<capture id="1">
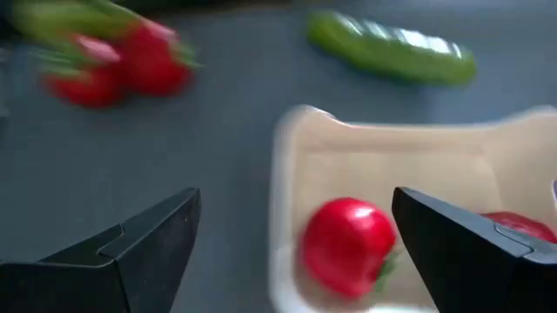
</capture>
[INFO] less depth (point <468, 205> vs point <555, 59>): point <468, 205>
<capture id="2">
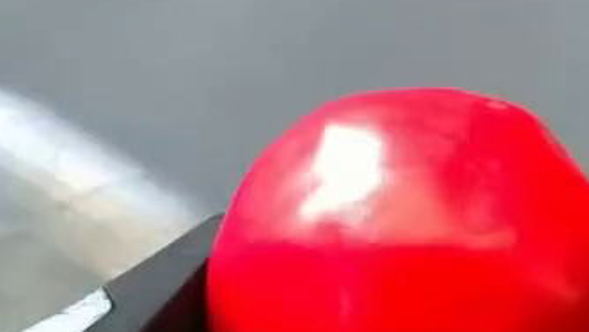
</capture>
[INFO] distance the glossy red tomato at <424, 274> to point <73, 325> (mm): 40
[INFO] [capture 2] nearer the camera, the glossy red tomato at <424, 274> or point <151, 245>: glossy red tomato at <424, 274>
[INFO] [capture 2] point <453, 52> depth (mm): 266
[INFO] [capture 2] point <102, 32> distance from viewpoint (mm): 279
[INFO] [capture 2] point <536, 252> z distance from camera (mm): 62
